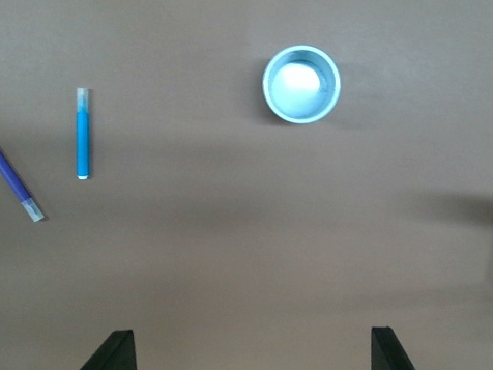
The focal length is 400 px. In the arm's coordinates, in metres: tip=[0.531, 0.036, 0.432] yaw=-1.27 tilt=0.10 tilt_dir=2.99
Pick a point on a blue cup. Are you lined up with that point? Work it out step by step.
Blue cup: at (301, 76)
Spot straight below the gripper: (282, 168)
Error right in the picture ≈ 0.029 m
Error up in the picture ≈ 0.130 m
Picture right, in the arm's axes = (cos(yaw), sin(yaw)) = (cos(-1.27), sin(-1.27)) = (0.296, -0.955)
Picture up, in the arm's axes = (-sin(yaw), cos(yaw)) = (0.955, 0.296)
Move = error right × picture right + error up × picture up = 0.029 × (0.296, -0.955) + 0.130 × (0.955, 0.296) = (0.133, 0.011) m
Goal = tip + move = (0.531, 0.036) + (0.133, 0.011) = (0.664, 0.047) m
Length of the move = √(0.133² + 0.011²) = 0.133 m
Lined up (within 0.02 m)? 0.133 ≥ 0.02, so no
